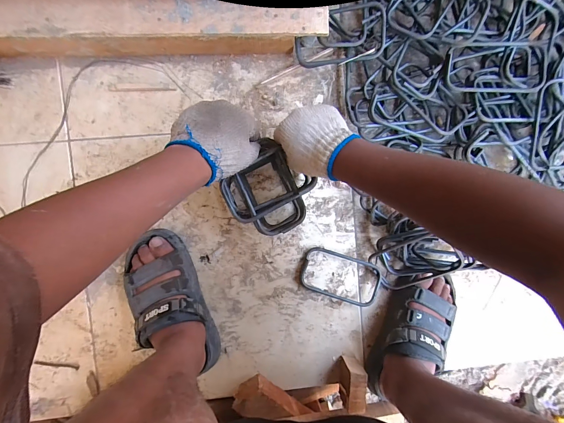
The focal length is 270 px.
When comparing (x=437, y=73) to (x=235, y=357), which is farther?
(x=235, y=357)

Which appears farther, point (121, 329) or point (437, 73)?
point (121, 329)

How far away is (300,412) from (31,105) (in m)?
0.738

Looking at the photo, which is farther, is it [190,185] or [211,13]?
[211,13]

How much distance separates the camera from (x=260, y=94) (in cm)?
49.5

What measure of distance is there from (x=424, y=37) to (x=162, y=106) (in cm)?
45.3

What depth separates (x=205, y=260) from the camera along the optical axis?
1.648 feet

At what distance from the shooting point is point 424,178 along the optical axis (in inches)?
10.37

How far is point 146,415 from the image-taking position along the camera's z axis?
0.193m

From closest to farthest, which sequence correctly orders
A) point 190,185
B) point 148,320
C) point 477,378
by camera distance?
1. point 190,185
2. point 148,320
3. point 477,378

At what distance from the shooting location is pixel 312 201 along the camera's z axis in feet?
1.668

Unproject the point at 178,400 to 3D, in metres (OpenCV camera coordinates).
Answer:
(-0.086, 0.158, 0.226)

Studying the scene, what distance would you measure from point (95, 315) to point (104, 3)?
20.27 inches

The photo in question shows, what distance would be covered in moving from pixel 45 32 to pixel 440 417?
71.5 centimetres

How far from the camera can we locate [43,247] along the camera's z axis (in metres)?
0.187

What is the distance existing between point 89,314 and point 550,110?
88.2 centimetres

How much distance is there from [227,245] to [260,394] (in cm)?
26.4

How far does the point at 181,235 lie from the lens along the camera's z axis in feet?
1.638

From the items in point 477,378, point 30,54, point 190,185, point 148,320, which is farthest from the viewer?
point 477,378

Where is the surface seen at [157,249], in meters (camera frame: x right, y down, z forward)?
(-0.212, 0.065, 0.466)

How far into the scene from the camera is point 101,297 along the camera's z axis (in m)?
0.499

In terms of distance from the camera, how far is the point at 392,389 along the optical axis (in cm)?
44.4

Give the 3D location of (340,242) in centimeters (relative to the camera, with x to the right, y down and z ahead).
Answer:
(11.1, 5.9, 51.2)
